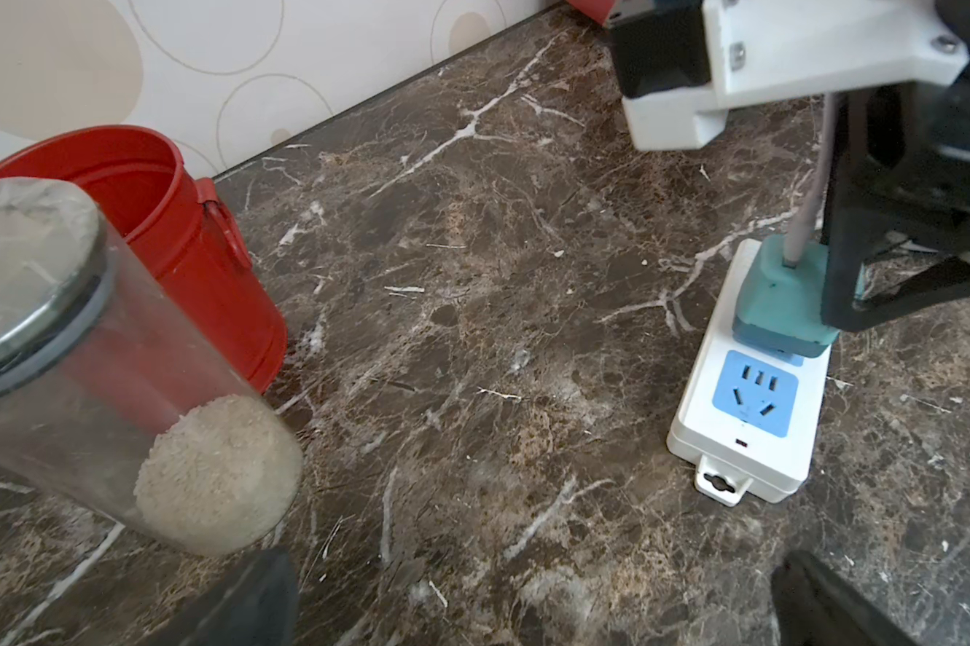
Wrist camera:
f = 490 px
fingertip-to-teal charger adapter at (x=776, y=323) distance: 171 mm
tool tip to the white power strip at (x=751, y=401) along axis: 123 mm
the white power strip at (x=751, y=401) left-right relation to gripper: right
